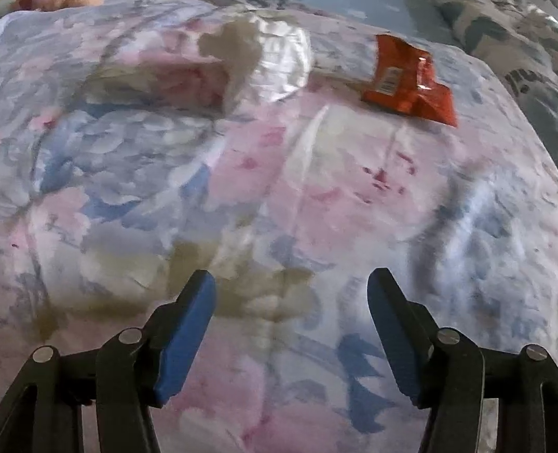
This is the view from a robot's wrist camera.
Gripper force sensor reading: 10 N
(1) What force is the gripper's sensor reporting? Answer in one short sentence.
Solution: The gripper force sensor reads 10 N.
(2) What distance separates the surface at [227, 236] from the flowery quilt at [303, 216], in cm?
Solution: 4.2 centimetres
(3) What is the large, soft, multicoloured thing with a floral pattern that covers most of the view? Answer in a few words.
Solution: A floral quilt or bedspread
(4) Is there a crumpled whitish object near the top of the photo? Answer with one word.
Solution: Yes
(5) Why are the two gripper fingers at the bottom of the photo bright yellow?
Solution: The gripper fingers aren't yellow; they are black.
